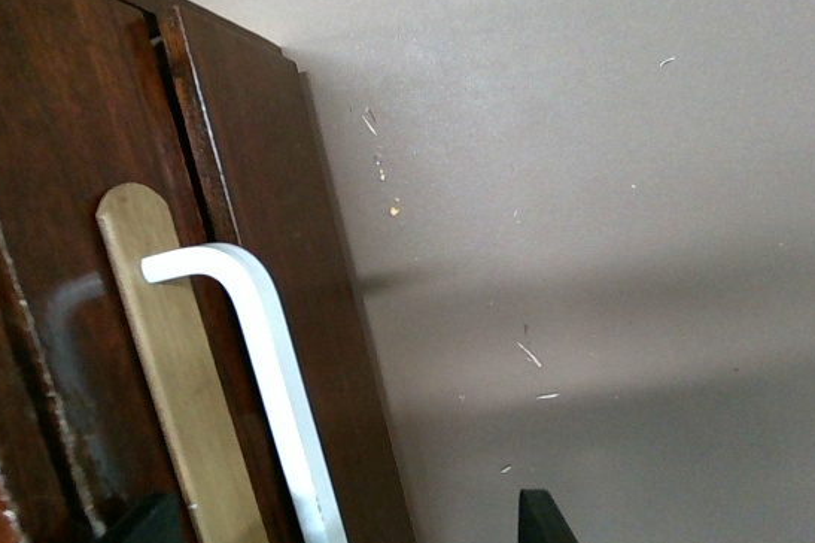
Q1. Fingertips to the handle @ (279, 399), what's the distance?
[1] 5.7 centimetres [2] 3.8 centimetres
A1. 2

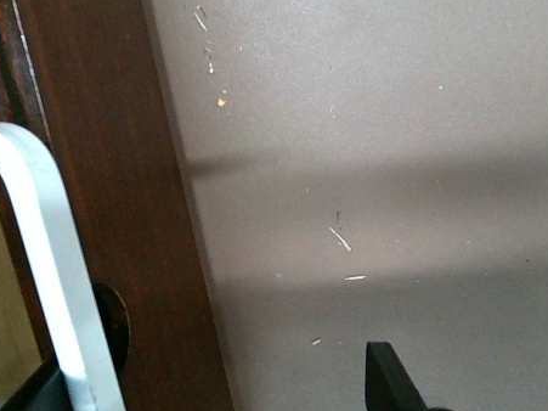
Q2. Fingertips to the white handle @ (49, 257), what's the distance?
[1] 3.7 centimetres [2] 1.8 centimetres [3] 0.9 centimetres [4] 7.5 centimetres
A2. 4

